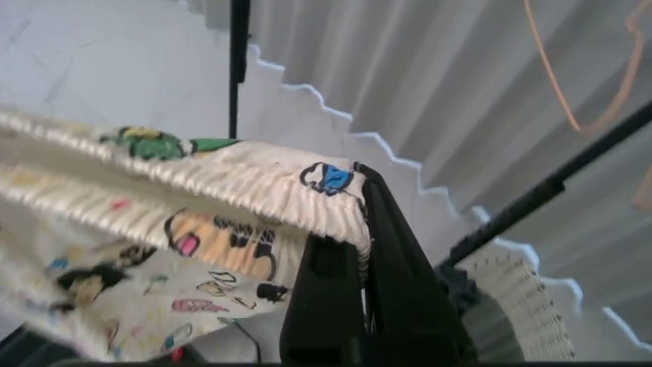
**Question:** nearer the camera? the spot at (534, 30) or the spot at (646, 260)
**Answer:** the spot at (534, 30)

**Question:** Distance, the spot at (509, 250) to the spot at (646, 260)?
**Answer:** 41.3cm

**Question:** How far from the camera would you say the spot at (379, 128) is?
**Answer:** 150.8cm

**Question:** At what distance from the camera does the spot at (226, 344) appear?
**Answer:** 70.4cm

**Question:** Using depth, how far is the spot at (379, 128) from the spot at (387, 16)?
**Answer:** 48.1cm

**Question:** Depth comparison between the spot at (632, 228) and the spot at (509, 250): which is farther?
**Answer:** the spot at (509, 250)

**Question:** Give me the depth of the spot at (387, 16).
**Answer:** 118.4cm

